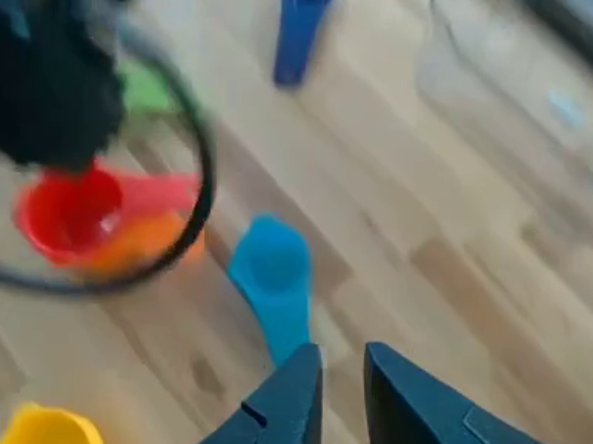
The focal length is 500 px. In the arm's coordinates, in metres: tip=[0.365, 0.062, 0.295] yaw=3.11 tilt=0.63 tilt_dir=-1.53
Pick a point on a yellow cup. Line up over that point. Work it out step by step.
Yellow cup: pixel (49, 440)
Going straight down, the gripper lands at: (332, 402)
Offset right in the image ≈ -0.219 m
Offset up in the image ≈ -0.031 m
Image right, in the arm's axes = (cos(yaw), sin(yaw)) = (cos(3.11), sin(3.11)) = (-1.000, 0.032)
Image up, in the arm's axes = (-sin(yaw), cos(yaw)) = (-0.032, -1.000)
Move = offset right · image right + offset up · image up = -0.219 · (-1.000, 0.032) + (-0.031) · (-0.032, -1.000) = (0.220, 0.024) m
Target = tip + move = (0.365, 0.062) + (0.220, 0.024) = (0.585, 0.086) m
Length of the move = √(0.220² + 0.024²) = 0.221 m
Lined up to begin with (within 0.02 m)? 0.221 ≥ 0.02, so no
